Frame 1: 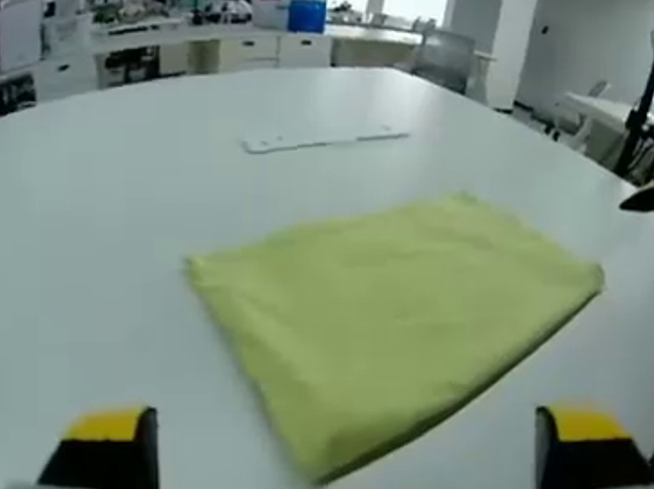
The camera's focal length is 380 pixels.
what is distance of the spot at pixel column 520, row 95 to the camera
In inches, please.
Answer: roughly 188.6 inches
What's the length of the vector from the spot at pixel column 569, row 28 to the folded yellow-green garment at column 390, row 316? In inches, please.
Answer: roughly 221.6 inches
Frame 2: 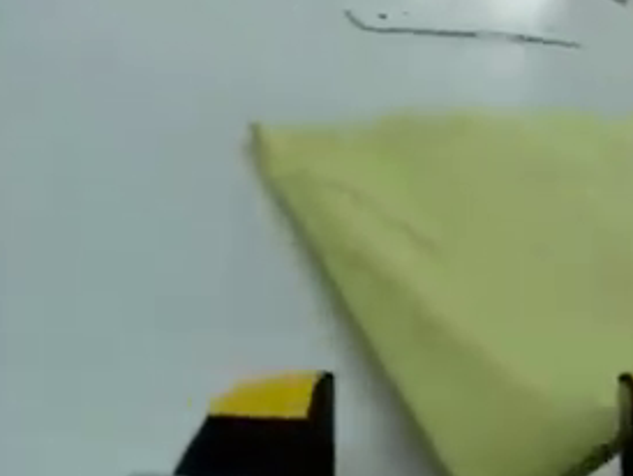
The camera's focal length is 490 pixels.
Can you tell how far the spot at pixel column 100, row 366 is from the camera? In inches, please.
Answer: roughly 6.3 inches
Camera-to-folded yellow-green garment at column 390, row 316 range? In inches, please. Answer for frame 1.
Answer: roughly 11.7 inches
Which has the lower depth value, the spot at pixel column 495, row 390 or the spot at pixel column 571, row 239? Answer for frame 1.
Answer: the spot at pixel column 495, row 390
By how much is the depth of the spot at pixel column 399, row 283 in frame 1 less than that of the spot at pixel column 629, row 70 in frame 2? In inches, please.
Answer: 5.5 inches
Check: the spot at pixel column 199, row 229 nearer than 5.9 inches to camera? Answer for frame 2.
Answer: no
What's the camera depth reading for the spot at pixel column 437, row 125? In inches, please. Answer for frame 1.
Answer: roughly 29.3 inches
